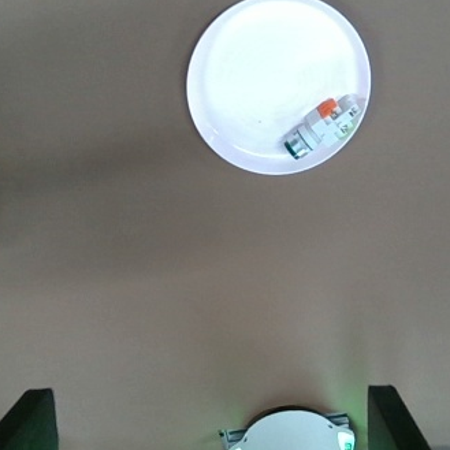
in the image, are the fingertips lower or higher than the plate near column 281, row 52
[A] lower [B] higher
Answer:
A
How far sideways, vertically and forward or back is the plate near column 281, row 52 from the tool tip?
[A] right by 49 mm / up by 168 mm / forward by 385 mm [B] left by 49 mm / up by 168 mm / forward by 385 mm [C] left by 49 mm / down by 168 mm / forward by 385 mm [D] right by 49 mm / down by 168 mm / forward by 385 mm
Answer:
A
